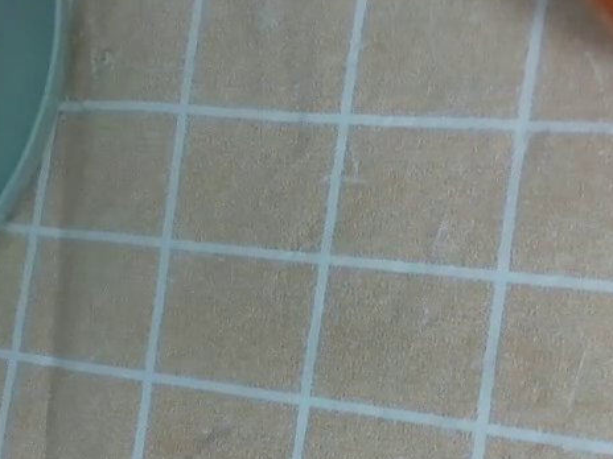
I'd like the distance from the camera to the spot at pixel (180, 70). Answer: Around 37.2cm.
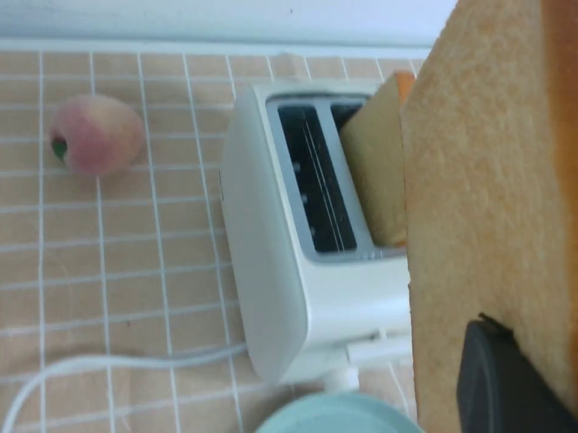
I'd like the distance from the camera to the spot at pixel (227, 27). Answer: Around 63.0cm.
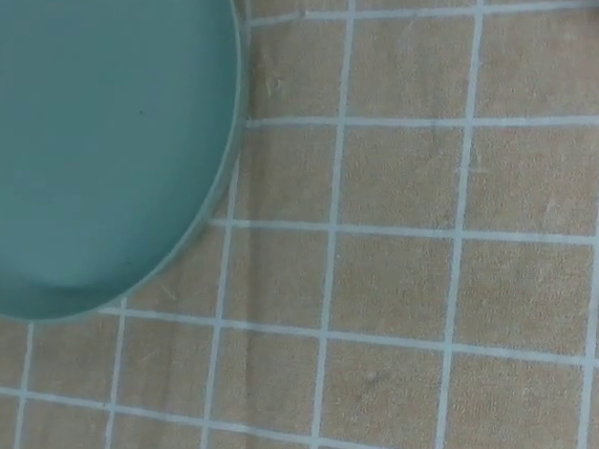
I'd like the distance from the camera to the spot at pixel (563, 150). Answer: Around 32.7cm.
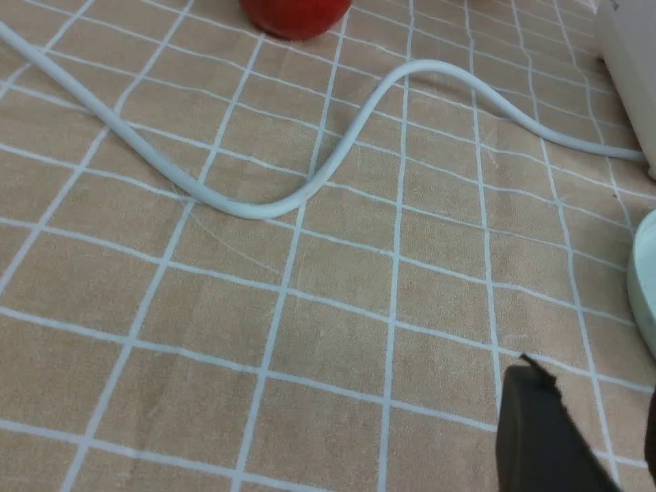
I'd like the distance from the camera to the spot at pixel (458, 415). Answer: Around 23.2cm.
